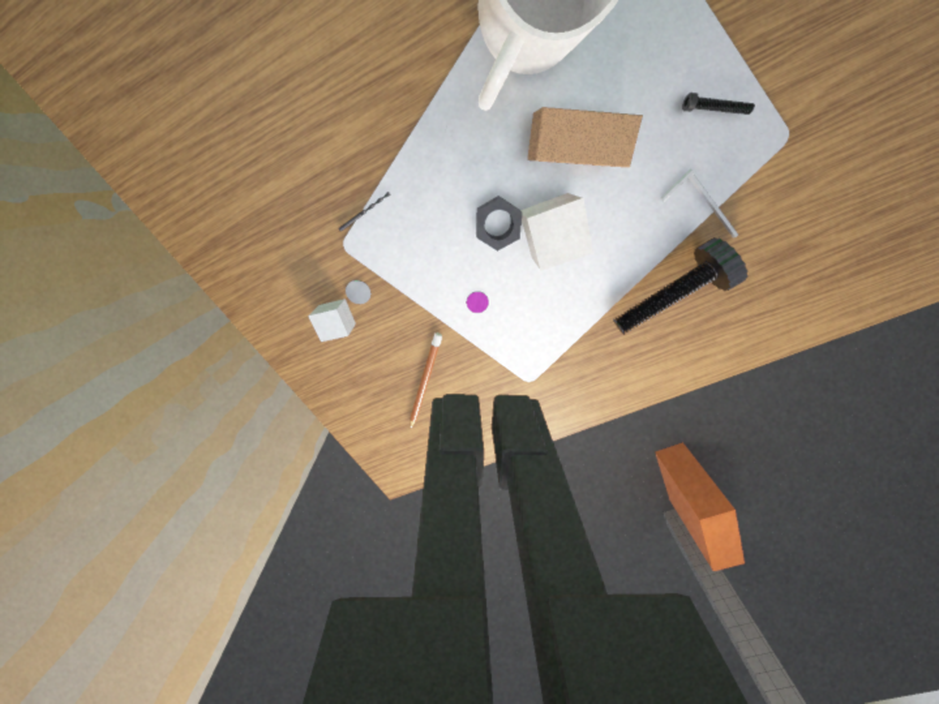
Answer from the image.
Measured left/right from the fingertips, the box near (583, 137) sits 8.6 centimeters to the right.
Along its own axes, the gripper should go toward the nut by 3.9 centimeters to the right and 1.4 centimeters up.
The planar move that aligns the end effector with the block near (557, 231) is 7.3 centimeters to the right and 2.0 centimeters up.
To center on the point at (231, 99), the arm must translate left.
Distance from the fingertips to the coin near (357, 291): 28.4 centimeters.
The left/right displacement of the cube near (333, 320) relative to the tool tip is 12.7 centimeters to the left.
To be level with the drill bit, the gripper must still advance 25.5 centimeters.
